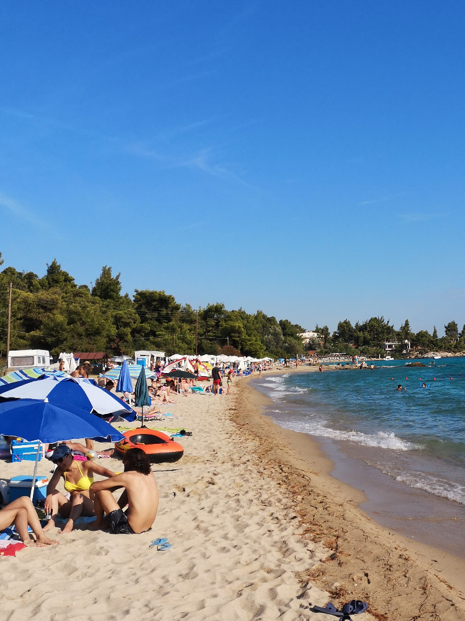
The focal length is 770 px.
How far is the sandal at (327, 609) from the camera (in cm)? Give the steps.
Edge pixels: (310, 606), (342, 613)
Actual span ≈ 22.1 cm
Apparent span = √((342 − 310)² + (613 − 606)²) = 33 px
Depth = focal length × actual span / apparent span = 770 × 22.1 / 33 = 515.7 cm
